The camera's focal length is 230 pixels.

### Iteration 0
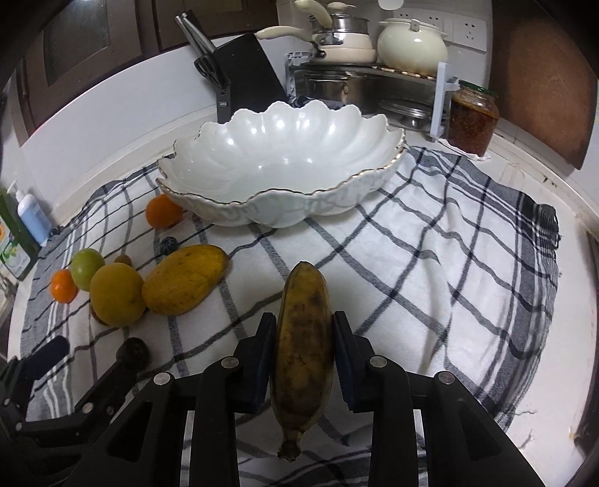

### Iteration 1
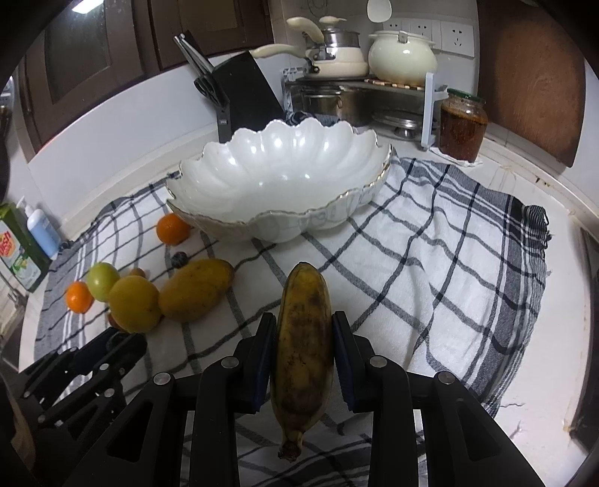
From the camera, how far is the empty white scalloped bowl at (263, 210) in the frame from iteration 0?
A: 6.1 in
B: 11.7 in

A

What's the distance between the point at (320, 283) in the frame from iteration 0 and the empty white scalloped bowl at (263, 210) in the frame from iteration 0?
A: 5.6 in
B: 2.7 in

B

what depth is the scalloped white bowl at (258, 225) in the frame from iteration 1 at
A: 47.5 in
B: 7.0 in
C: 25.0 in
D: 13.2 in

B

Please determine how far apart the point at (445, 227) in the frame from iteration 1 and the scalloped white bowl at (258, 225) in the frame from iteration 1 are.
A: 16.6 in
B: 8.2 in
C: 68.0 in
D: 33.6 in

B

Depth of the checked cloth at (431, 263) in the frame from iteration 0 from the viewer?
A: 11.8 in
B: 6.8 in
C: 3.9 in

B

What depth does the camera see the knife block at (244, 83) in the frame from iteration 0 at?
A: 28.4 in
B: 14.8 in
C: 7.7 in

B

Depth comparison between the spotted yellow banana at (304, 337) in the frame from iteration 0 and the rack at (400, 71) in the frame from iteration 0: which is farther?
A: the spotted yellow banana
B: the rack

B

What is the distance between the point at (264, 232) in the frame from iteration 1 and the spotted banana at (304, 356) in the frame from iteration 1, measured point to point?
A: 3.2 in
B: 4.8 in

B

